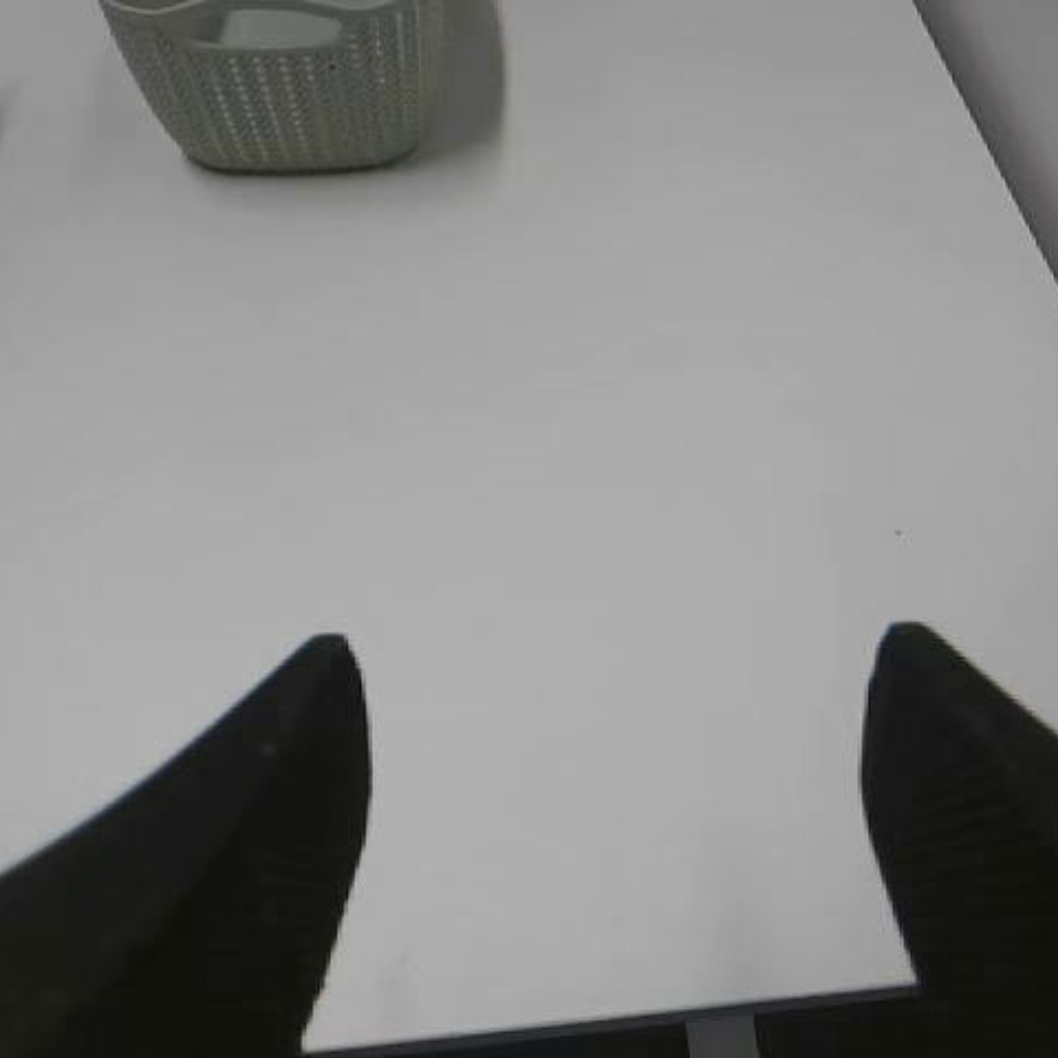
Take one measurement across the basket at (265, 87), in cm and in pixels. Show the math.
Physical size ≈ 13.1 cm
Edges: (139, 85), (437, 85)
Size in the image = 437 - 139 = 298 px
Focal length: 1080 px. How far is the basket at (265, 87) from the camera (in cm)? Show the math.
Depth = focal length * physical size / size in the image = 1080 * 13.1 / 298 = 47.5 cm
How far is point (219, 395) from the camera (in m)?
0.44
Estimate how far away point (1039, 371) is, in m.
0.47
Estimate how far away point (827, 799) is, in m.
0.35
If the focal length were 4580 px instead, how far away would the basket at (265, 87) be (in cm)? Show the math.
Depth = focal length * physical size / size in the image = 4580 * 13.1 / 298 = 201.3 cm
